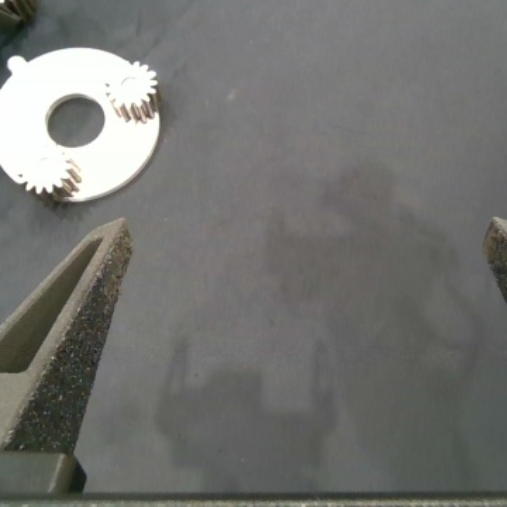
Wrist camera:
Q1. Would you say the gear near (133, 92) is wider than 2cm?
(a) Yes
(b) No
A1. a

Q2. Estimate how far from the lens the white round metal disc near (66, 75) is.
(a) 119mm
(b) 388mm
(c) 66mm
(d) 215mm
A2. b

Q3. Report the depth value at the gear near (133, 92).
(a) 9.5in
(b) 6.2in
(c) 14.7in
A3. c

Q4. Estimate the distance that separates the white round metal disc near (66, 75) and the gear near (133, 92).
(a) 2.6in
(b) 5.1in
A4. a

